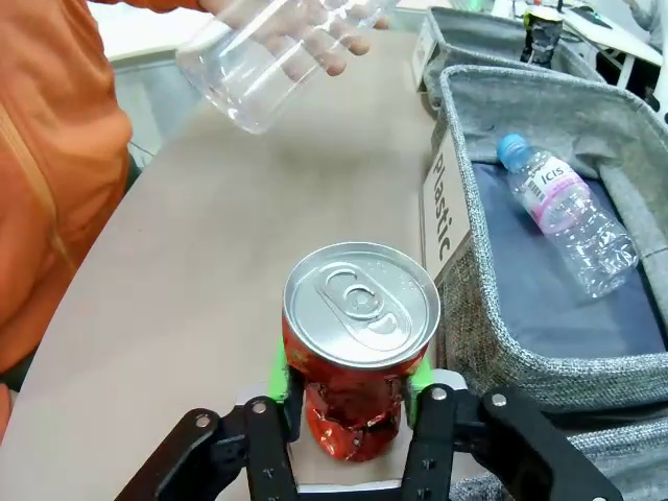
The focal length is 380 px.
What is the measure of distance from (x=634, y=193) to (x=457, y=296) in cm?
25.7

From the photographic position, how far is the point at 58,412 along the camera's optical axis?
0.654ft

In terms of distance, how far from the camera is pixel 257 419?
0.099 metres

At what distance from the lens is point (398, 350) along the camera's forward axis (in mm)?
108

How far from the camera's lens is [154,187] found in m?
0.352

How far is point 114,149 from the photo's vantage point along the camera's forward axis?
1.119ft

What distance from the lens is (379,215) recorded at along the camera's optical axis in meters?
0.316

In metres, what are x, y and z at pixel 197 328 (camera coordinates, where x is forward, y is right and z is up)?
(0.249, -0.096, -0.050)

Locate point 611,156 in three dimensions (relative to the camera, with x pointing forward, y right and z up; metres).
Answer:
(0.323, 0.300, 0.110)

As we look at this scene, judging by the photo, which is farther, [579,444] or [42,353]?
[42,353]

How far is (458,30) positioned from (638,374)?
614mm

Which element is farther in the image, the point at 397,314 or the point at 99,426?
the point at 99,426

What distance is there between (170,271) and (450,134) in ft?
0.781

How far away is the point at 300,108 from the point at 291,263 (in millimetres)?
248

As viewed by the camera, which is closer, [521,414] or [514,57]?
[521,414]

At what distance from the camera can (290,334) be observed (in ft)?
0.377

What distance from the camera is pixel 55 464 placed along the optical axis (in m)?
0.174
